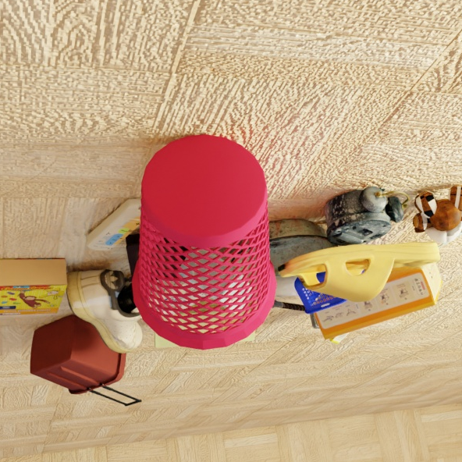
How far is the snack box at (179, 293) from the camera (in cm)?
119.0
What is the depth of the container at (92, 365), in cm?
132.0
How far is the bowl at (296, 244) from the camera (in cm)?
104.5
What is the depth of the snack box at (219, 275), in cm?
104.6
